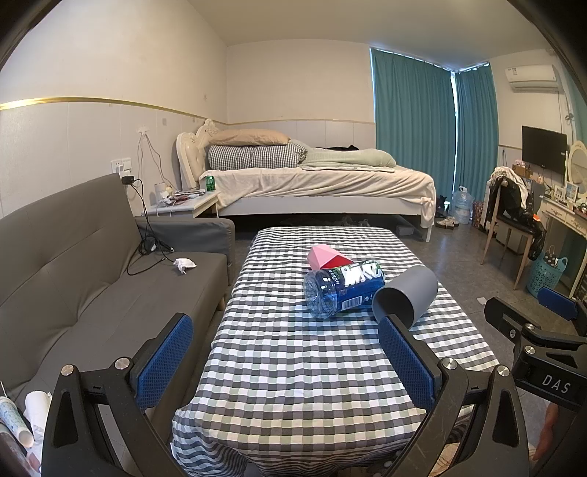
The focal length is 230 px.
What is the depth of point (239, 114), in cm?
277.1
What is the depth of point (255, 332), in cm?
29.4
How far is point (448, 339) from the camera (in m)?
0.241
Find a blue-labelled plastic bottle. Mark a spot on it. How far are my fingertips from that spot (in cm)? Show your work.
Where the fingertips would meet: at (284, 310), depth ≈ 13.1 cm
Blue-labelled plastic bottle: at (331, 290), depth ≈ 28.9 cm
Ahead = object depth - fingertip depth = 28.9 - 13.1 = 15.8 cm
Right of the fingertips ≈ 6.1 cm
Down from the fingertips ≈ 1.7 cm
Straight-line distance = √(ahead² + right² + down²) = √(15.8² + 6.1² + 1.7²) = 17.0 cm
